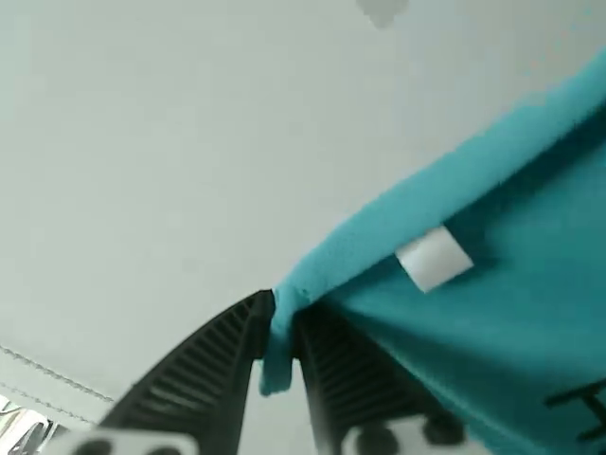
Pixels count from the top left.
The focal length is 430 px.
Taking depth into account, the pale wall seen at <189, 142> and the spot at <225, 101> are 5.3 centimeters apart.
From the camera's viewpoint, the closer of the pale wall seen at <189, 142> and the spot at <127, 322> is the pale wall seen at <189, 142>.
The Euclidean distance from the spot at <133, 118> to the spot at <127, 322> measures 23.6 centimeters.
